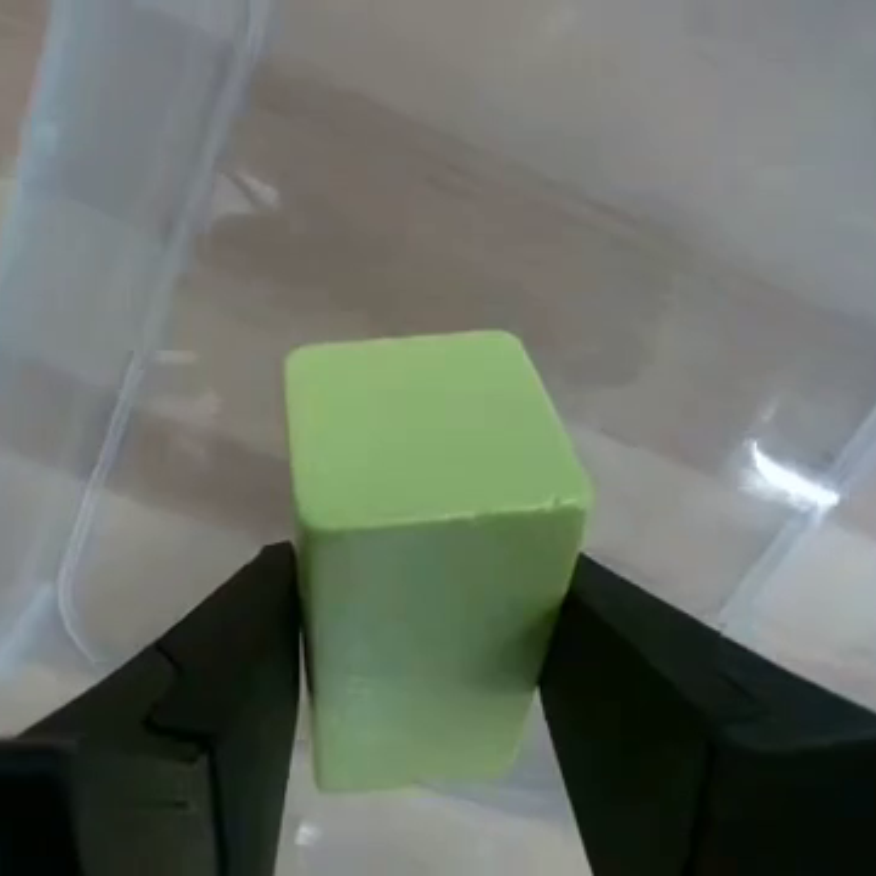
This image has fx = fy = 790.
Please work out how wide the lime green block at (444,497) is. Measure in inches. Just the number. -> 1.1
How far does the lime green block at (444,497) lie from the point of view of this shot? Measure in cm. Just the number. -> 7.8
